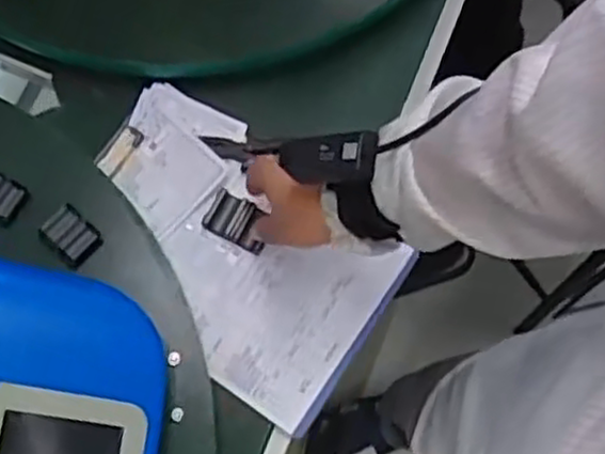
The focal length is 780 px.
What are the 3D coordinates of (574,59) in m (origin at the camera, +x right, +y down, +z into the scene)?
(0.118, -0.074, 0.357)

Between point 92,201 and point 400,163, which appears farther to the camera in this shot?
point 92,201

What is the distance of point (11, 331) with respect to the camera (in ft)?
1.93

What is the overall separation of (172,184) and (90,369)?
20.4 centimetres

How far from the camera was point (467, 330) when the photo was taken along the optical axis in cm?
131.8

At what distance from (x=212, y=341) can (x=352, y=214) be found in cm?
21.1

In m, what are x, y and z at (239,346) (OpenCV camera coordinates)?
(-0.061, 0.109, 0.708)

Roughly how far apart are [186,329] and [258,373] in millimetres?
81

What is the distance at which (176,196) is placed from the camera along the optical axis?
2.400 feet

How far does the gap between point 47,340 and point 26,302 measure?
0.111 feet

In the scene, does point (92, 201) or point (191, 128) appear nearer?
point (92, 201)

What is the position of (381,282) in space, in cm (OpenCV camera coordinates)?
(6.9, 5.1, 73.0)

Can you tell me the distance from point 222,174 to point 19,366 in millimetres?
258

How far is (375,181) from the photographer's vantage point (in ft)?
1.72

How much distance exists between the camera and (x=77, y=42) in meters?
0.72

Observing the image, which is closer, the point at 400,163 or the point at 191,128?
the point at 400,163

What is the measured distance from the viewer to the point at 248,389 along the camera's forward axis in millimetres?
697

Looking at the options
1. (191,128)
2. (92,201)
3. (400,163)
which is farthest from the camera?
(191,128)

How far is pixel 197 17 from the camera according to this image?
0.75m

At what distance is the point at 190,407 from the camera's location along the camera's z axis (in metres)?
0.65

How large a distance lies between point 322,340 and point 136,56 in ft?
1.04

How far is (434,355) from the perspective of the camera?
1.32 metres

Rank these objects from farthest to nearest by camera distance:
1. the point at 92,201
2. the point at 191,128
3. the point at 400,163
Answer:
1. the point at 191,128
2. the point at 92,201
3. the point at 400,163
